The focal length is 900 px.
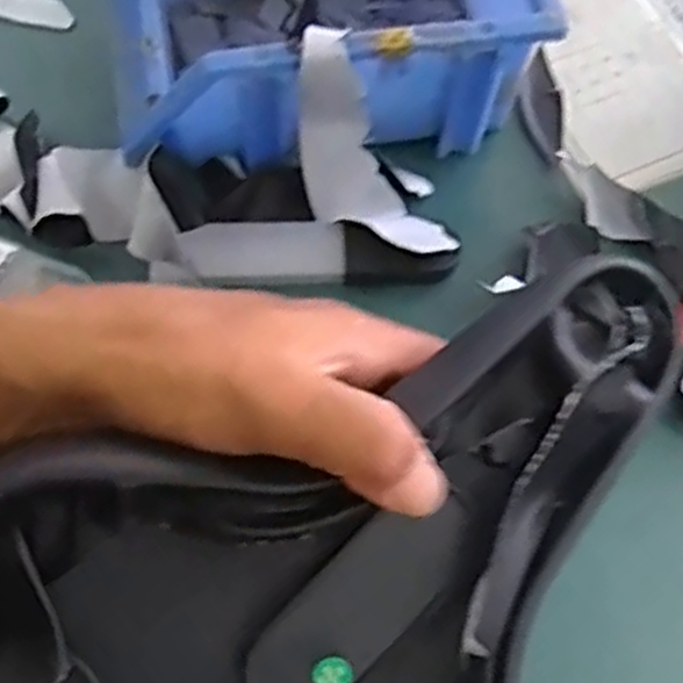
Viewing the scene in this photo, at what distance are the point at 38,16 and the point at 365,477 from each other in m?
0.329

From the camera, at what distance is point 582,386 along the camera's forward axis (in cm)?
24.8

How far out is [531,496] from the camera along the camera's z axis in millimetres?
245

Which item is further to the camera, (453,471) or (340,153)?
(340,153)

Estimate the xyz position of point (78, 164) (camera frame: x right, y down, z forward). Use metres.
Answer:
(-0.111, -0.075, 0.377)

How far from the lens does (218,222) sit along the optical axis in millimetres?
377

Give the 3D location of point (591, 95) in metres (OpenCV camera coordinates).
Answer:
(0.119, -0.117, 0.432)

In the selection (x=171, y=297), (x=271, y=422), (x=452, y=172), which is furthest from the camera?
(x=452, y=172)

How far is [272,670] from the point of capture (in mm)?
240

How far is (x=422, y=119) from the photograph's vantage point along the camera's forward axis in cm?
39.7

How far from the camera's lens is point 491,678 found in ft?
0.770

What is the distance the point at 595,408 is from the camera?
251 mm

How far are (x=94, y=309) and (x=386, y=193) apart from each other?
0.605 ft

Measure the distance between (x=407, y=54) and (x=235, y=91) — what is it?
0.222 feet

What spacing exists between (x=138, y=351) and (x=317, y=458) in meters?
0.053

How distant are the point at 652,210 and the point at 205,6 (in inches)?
9.08

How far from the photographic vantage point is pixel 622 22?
17.76 inches

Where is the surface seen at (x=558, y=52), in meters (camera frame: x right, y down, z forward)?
(0.105, -0.140, 0.437)

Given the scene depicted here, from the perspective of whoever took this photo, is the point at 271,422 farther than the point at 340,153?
No

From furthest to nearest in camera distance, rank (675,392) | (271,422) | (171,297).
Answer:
(675,392) > (171,297) > (271,422)

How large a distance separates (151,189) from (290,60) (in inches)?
2.89

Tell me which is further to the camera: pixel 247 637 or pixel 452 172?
pixel 452 172

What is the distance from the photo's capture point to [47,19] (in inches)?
17.14
